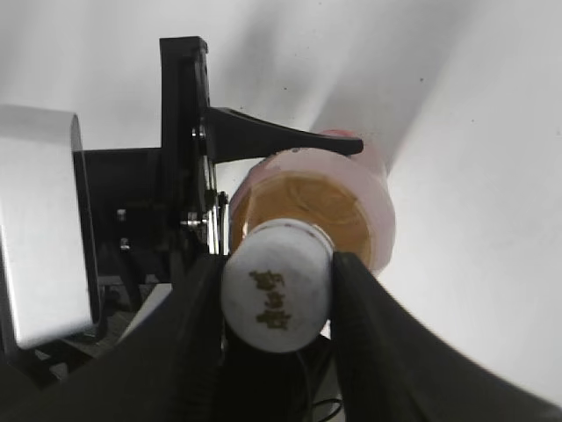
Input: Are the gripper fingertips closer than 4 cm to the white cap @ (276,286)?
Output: yep
